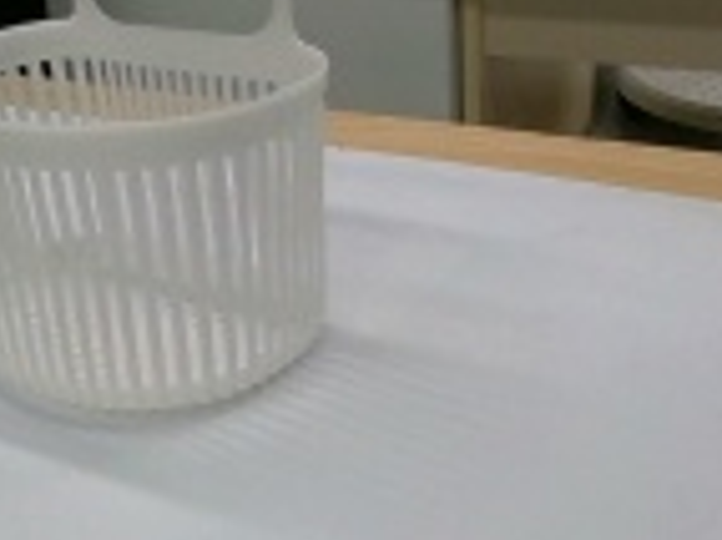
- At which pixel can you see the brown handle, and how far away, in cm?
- No brown handle in view.
- Point (411, 138) and point (497, 456): which one is nearer to the camera?
- Point (497, 456).
- Depth to the white slatted basket located at (118, 219), please.
- 29.0 centimeters.
